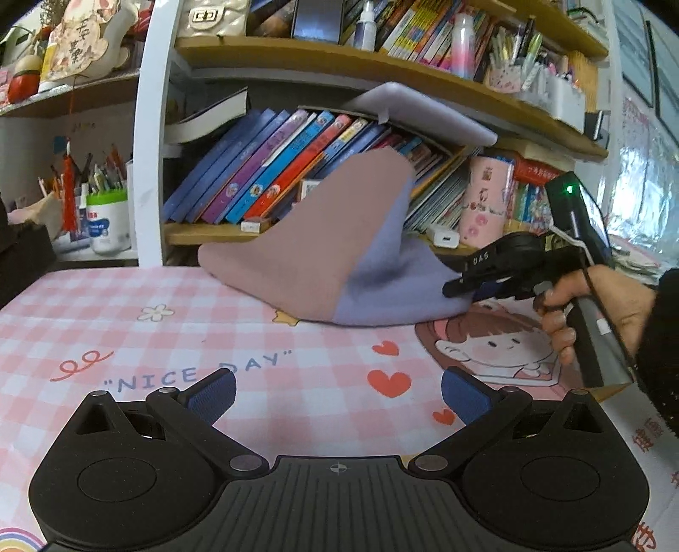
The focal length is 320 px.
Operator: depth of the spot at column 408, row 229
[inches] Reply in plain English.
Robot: About 21.6 inches from the camera.
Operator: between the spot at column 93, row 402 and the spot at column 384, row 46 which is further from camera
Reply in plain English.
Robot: The farther one is the spot at column 384, row 46.
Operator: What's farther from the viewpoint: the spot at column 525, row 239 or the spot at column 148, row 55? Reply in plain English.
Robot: The spot at column 148, row 55, it's more distant.
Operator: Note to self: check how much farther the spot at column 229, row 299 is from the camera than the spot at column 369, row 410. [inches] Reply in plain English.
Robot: My estimate is 5.1 inches.
